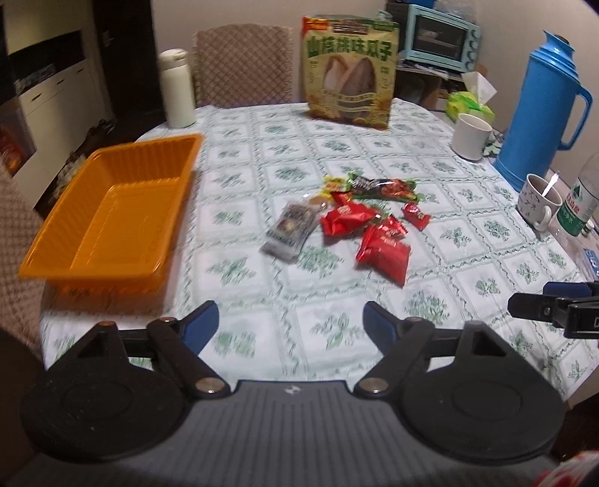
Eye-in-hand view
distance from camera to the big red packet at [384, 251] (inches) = 11.4
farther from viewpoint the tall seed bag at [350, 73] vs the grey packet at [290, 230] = tall seed bag
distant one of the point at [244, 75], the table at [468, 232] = point at [244, 75]
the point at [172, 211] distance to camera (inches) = 10.9
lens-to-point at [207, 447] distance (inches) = 1.6
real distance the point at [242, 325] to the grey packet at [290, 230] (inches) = 4.7
